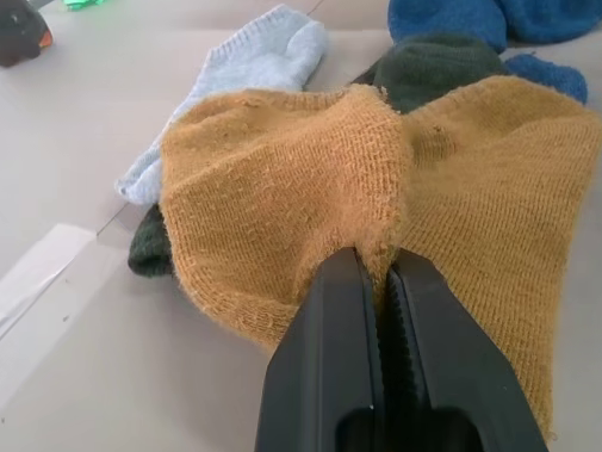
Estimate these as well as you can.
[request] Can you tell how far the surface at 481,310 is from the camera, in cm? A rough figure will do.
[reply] roughly 11 cm
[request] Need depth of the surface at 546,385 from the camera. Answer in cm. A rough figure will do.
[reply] roughly 10 cm
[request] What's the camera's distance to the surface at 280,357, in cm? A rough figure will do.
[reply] roughly 7 cm
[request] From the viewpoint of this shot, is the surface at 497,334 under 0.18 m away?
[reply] yes
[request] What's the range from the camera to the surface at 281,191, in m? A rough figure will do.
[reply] roughly 0.13 m
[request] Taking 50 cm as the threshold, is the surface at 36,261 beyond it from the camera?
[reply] no
